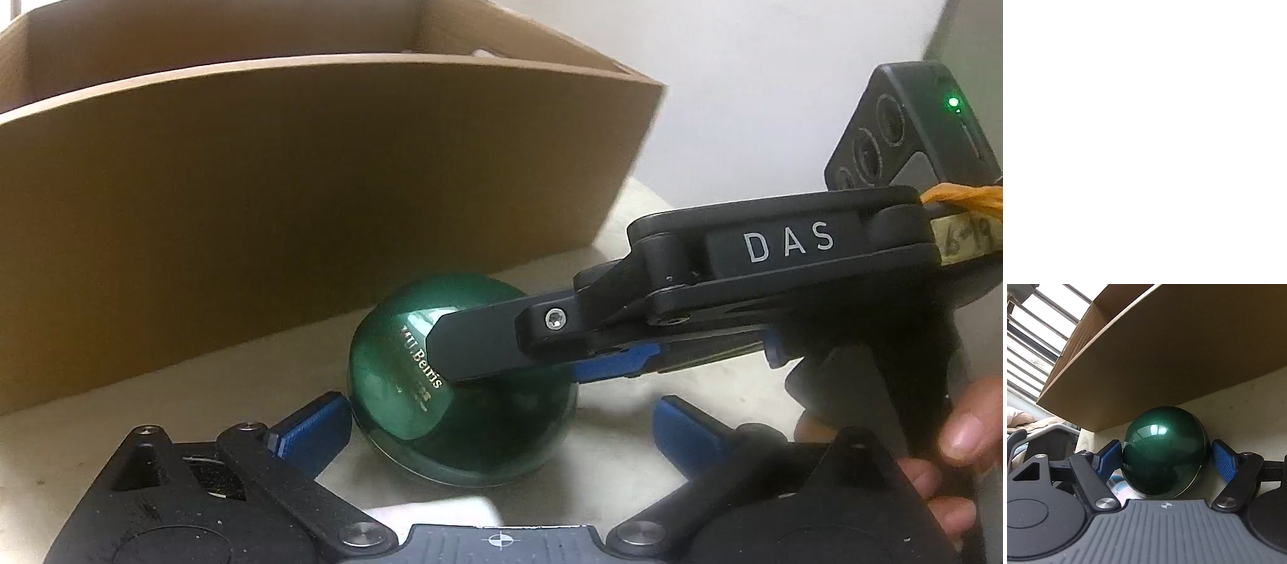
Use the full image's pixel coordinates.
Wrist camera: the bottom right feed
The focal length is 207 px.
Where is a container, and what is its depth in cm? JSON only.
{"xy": [1164, 451], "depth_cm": 11.4}
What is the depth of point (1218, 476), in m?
0.150
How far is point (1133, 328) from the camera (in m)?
0.139
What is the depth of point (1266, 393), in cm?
15.7
